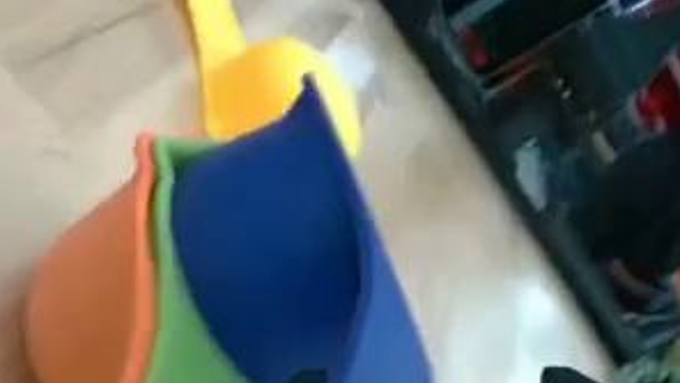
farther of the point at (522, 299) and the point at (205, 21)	The point at (522, 299).
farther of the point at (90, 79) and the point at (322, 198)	The point at (90, 79).
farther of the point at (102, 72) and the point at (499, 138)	The point at (499, 138).
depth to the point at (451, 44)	0.696 m.
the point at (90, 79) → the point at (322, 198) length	0.147 m.
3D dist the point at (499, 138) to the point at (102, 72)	0.477 m.
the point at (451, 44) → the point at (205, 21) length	0.392 m.
